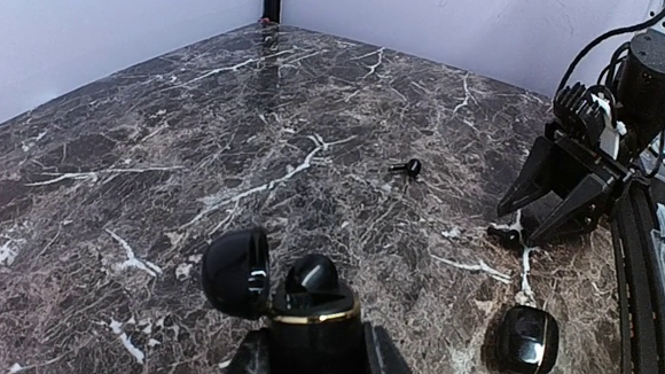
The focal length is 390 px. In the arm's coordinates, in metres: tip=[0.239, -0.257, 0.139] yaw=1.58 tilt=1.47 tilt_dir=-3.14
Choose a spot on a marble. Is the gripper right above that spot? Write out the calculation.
Marble: at (90, 203)
Going straight down, the gripper lands at: (317, 345)
Error right in the image: about -0.192 m
Error up in the image: about 0.190 m
Image right, in the arm's axes = (cos(yaw), sin(yaw)) = (cos(1.58), sin(1.58)) = (-0.009, 1.000)
Image up, in the arm's axes = (-sin(yaw), cos(yaw)) = (-1.000, -0.009)
Move = error right * image right + error up * image up = -0.192 * (-0.009, 1.000) + 0.190 * (-1.000, -0.009) = (-0.188, -0.194) m
Target = tip + move = (0.239, -0.257) + (-0.188, -0.194) = (0.051, -0.451) m
Length of the move = sqrt((-0.188)^2 + (-0.194)^2) = 0.270 m
Lined up (within 0.02 m)? 0.270 >= 0.02, so no
